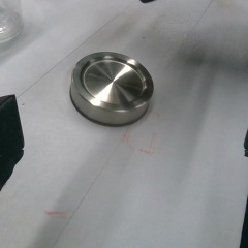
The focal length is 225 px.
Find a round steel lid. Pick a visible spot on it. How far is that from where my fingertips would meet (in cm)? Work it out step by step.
Where the fingertips would meet: pixel (129, 114), depth ≈ 10.8 cm
Round steel lid: pixel (111, 88), depth ≈ 18.8 cm
Forward = object depth − fingertip depth = 18.8 − 10.8 = 8.0 cm
Right of the fingertips ≈ -1.2 cm
Down from the fingertips ≈ -2.5 cm
Total distance = √(forward² + right² + down²) = √(8.0² + (-1.2)² + (-2.5)²) = 8.5 cm
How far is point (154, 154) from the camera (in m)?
0.182
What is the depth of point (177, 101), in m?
0.222
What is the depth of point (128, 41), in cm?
26.0
